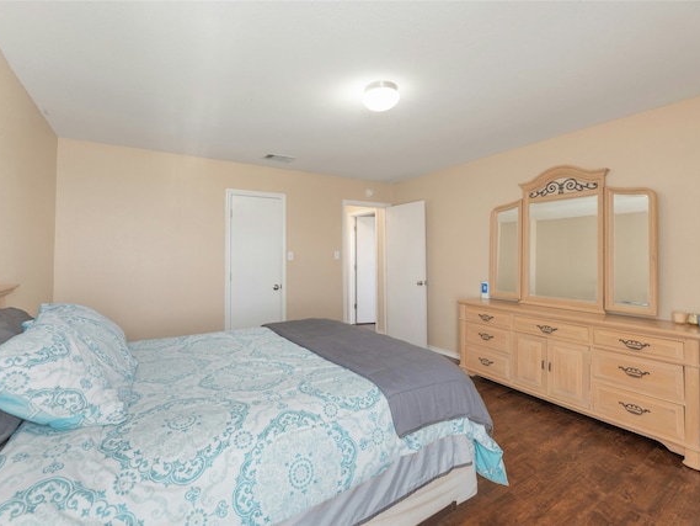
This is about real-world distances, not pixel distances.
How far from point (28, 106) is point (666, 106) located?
4.62 meters

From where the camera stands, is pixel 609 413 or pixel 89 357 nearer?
pixel 89 357

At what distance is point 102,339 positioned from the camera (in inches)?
59.1

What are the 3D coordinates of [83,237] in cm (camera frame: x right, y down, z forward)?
(-257, -25, 308)

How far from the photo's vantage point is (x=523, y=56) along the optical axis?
6.25ft

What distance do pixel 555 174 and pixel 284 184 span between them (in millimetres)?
2943

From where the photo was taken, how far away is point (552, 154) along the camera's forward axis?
3183mm

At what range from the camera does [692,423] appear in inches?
81.0

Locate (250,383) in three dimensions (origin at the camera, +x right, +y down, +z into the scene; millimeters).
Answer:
(-467, 561, 1515)

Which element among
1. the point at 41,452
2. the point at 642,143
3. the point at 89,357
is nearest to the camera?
the point at 41,452

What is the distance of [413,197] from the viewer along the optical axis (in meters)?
4.74

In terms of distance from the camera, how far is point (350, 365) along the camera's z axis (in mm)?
1714

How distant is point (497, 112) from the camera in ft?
8.58

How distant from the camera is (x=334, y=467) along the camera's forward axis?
4.05ft

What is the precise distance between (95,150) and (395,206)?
3606 mm

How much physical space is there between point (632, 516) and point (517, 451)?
23.9 inches

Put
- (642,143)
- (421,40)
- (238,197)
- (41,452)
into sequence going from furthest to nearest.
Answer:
(238,197) > (642,143) > (421,40) > (41,452)

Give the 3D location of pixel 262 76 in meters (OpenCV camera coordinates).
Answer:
(-0.56, -1.19, 2.08)

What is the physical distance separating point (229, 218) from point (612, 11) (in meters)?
3.52

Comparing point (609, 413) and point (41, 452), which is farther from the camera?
point (609, 413)

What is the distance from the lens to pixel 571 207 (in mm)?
3028

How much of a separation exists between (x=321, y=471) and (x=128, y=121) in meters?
3.00

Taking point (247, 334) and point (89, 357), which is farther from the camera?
point (247, 334)
